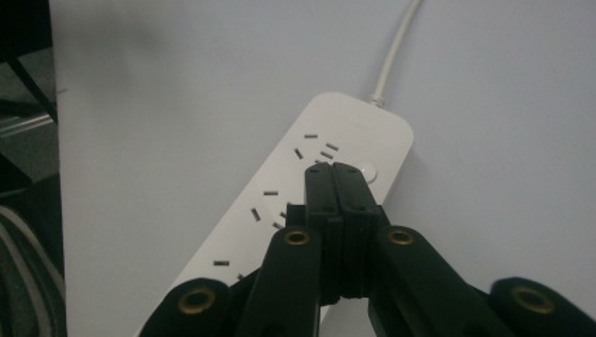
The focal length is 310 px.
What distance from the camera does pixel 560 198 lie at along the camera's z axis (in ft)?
0.615

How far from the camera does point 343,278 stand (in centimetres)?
7.6

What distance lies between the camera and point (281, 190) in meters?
0.163

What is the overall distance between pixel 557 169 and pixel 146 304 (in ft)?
0.866

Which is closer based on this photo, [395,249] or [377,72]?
[395,249]

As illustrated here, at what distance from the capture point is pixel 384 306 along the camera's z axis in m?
0.067

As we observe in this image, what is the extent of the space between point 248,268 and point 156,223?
0.262ft

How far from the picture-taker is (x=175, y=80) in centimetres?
25.0

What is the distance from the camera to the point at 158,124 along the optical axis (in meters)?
0.228

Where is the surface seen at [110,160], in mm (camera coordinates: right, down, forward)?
(-131, -5, 213)

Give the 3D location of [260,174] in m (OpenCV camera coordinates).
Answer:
(-0.020, 0.004, 0.168)

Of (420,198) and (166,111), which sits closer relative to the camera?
(420,198)

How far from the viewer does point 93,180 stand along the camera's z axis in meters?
0.206

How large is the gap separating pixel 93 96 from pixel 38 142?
3.554 ft

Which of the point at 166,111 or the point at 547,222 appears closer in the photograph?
the point at 547,222

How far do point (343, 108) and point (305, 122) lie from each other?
25mm

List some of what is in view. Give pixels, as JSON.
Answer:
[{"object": "power strip", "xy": [281, 211]}]

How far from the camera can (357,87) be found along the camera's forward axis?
9.39 inches
